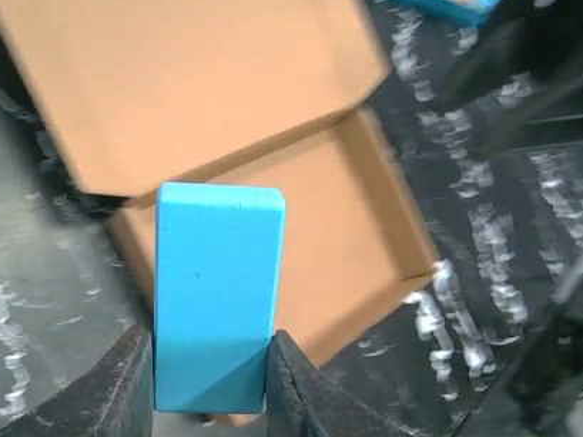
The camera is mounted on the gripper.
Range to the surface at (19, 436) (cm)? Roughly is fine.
7
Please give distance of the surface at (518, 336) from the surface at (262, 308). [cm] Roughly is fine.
45
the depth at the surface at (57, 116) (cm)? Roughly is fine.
26
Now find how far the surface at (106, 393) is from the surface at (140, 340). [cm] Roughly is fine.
3
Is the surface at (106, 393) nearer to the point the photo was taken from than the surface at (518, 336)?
yes
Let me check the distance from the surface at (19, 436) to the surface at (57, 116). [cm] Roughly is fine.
22
